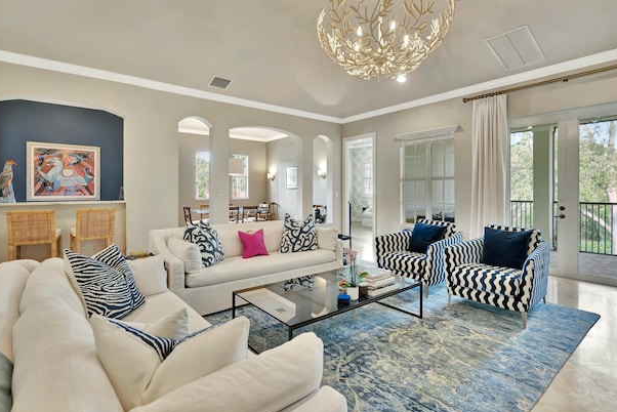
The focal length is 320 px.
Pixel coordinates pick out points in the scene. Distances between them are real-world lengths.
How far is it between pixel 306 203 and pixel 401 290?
13.5 ft

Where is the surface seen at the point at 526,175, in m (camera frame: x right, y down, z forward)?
(3.22, -0.45, 4.68)

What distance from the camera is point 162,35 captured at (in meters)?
3.99

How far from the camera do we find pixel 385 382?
211 centimetres

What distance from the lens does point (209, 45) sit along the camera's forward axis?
14.0 feet

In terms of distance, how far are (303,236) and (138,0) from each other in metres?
3.20

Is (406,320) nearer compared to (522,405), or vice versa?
(522,405)

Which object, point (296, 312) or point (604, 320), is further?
point (604, 320)

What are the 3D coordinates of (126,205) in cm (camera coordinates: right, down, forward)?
(-270, -1, 482)

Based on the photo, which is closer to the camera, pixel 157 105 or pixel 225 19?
pixel 225 19

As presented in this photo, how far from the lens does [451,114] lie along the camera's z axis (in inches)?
210

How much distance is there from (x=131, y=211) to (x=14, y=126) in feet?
9.56

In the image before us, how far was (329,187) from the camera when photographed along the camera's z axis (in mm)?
7308

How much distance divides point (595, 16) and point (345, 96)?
11.7ft

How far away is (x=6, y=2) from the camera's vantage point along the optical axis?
3.27m

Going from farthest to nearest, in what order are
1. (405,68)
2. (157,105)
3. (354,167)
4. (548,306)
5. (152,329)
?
(354,167) > (157,105) > (548,306) > (405,68) > (152,329)

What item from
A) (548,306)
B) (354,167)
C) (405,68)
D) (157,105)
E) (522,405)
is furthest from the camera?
(354,167)

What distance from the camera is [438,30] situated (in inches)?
100

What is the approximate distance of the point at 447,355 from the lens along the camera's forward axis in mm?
2428

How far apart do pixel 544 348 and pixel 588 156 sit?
3.06 metres

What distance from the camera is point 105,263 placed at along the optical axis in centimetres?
223

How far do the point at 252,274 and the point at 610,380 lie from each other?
2917 mm

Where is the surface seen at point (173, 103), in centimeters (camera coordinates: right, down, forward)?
(-216, -166, 519)
